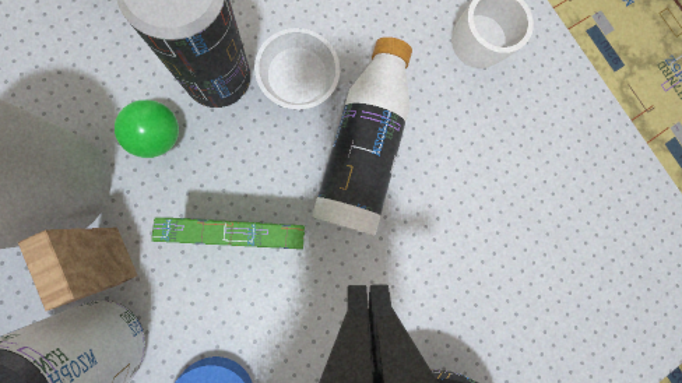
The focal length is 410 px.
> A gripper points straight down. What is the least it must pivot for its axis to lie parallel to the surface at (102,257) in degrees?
0 deg
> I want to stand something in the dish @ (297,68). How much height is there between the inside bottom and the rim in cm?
1.6cm
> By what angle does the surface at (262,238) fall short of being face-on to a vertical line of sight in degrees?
1 deg
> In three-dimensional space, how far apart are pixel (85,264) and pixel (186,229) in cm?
6.0cm
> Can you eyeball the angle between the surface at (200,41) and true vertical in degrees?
0 deg
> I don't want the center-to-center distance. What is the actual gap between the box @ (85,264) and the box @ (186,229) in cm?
3.9cm
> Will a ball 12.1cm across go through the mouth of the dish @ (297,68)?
no
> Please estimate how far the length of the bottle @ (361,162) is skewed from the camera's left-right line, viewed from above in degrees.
74 deg
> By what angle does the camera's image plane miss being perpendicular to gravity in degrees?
8 deg
